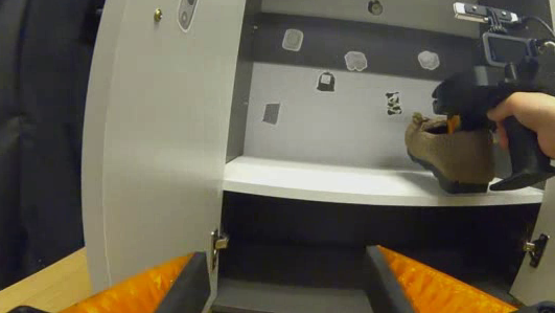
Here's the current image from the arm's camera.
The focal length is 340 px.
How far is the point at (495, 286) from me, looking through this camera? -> Roughly 44.1 centimetres from the viewpoint.
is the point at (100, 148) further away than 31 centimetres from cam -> No
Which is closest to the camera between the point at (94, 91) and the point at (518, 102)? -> The point at (94, 91) sits closer.
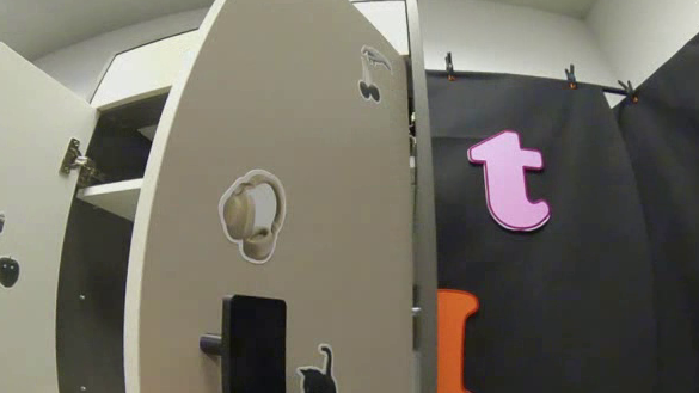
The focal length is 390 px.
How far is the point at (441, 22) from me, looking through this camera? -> Roughly 160.1 centimetres from the viewpoint.
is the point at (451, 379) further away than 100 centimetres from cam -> No
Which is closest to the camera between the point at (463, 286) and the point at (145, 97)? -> The point at (145, 97) sits closer.
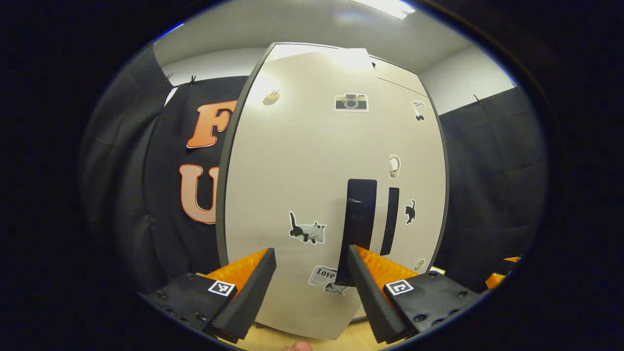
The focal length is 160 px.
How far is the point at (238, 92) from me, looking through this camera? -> Roughly 76.1 centimetres from the viewpoint.
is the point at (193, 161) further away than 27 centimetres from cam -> Yes
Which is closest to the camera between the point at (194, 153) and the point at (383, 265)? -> The point at (383, 265) sits closer.
